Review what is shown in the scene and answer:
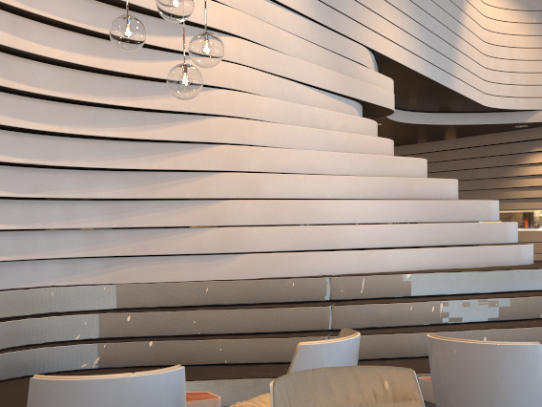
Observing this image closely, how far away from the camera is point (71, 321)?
5.20m

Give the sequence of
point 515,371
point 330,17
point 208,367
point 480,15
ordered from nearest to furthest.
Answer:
point 515,371, point 208,367, point 330,17, point 480,15

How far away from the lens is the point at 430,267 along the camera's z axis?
6203mm

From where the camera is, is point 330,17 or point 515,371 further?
point 330,17

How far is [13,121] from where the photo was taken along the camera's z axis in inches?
175

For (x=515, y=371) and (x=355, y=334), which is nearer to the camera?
(x=515, y=371)

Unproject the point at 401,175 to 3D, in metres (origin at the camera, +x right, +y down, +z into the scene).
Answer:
(1.05, -0.22, 6.79)

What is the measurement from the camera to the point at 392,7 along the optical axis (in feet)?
27.8

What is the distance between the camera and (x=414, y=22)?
910 cm

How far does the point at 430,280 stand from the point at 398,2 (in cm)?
373

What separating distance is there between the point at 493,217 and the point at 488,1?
613cm

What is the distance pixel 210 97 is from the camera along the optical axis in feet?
17.9

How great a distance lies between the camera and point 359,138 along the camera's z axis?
22.2ft

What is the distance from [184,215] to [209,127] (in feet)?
1.93

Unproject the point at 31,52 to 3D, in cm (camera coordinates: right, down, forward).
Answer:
(-123, -77, 434)

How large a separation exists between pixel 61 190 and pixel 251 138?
138 centimetres

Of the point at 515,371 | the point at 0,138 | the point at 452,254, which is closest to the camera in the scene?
the point at 515,371

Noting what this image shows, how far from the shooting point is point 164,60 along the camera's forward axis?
17.0 ft

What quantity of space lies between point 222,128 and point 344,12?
235 cm

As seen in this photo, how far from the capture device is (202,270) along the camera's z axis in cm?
551

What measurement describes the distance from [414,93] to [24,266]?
674 cm

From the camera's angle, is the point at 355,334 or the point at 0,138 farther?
the point at 0,138

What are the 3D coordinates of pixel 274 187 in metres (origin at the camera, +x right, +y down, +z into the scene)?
(0.02, -0.11, 5.76)
